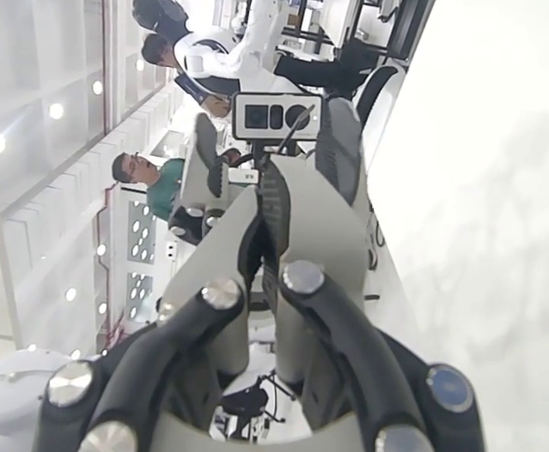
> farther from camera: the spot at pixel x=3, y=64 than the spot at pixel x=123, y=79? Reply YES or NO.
NO.
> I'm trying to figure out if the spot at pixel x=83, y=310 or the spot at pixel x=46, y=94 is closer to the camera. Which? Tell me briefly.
That would be the spot at pixel x=46, y=94.
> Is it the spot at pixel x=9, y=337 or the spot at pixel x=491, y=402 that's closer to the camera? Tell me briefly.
That's the spot at pixel x=491, y=402.
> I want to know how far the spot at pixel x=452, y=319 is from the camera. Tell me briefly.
0.33 meters from the camera.
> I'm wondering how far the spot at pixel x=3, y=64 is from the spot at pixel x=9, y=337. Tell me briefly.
2.86 meters
